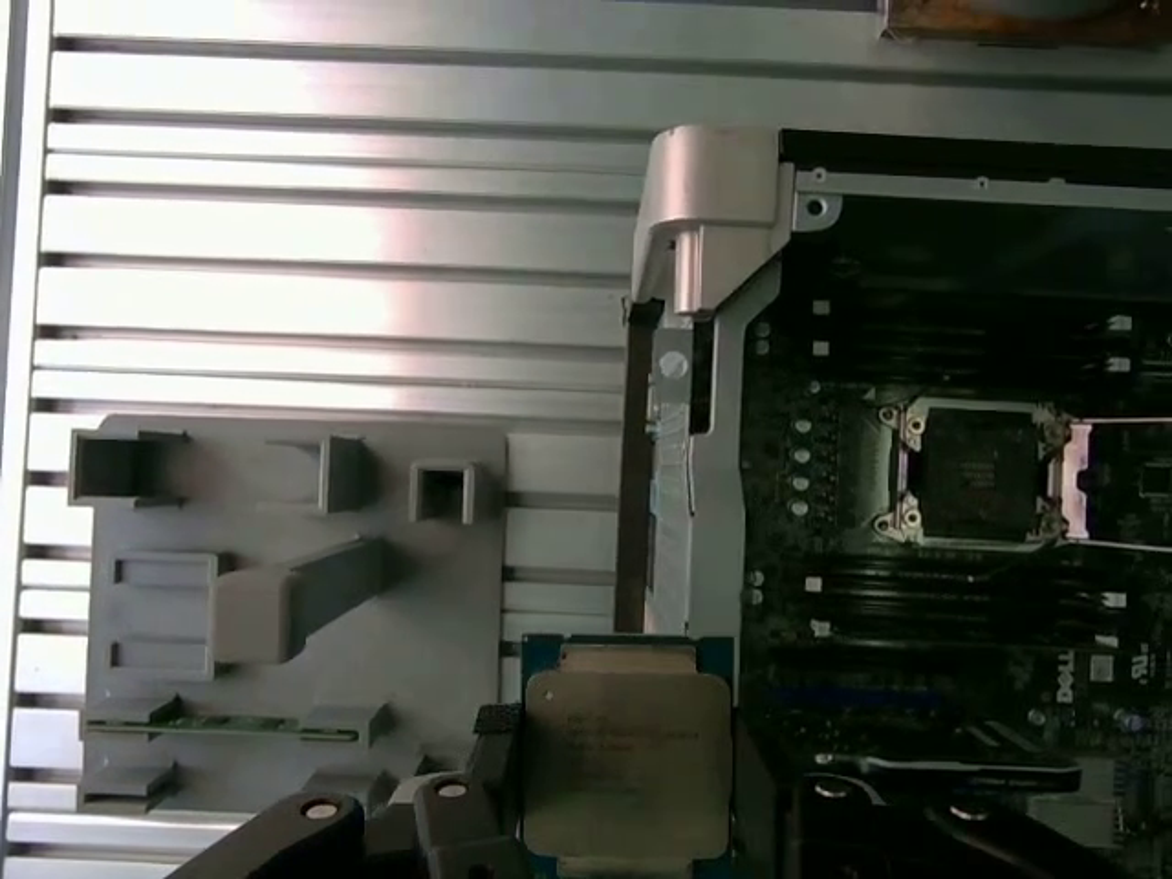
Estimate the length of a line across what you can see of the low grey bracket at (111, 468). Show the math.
Actual size ≈ 4.5 cm
Opposite edges: (71, 467), (166, 470)
Size in pixels = √((166 - 71)² + (470 - 467)²) = 95 px
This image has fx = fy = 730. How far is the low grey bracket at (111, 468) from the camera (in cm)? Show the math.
Depth = focal length × actual size / size in pixels = 730 × 4.5 / 95 = 34.6 cm
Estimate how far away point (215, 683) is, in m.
0.380
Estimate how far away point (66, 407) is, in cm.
39.4
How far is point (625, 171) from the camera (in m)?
0.393
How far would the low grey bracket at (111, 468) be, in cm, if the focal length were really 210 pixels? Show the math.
Depth = focal length × actual size / size in pixels = 210 × 4.5 / 95 = 9.9 cm
